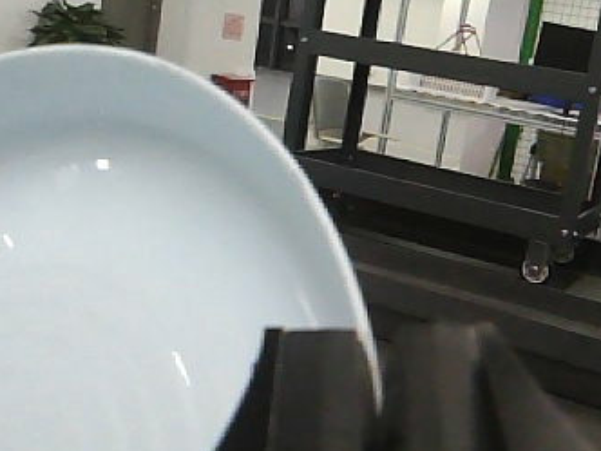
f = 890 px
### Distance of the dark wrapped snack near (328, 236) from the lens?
I don't see the dark wrapped snack anywhere in the frame.

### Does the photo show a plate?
Yes

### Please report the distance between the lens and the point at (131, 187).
19.5 cm

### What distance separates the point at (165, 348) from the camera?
18.4 cm

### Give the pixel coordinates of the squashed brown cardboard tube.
I don't see the squashed brown cardboard tube anywhere in the frame.

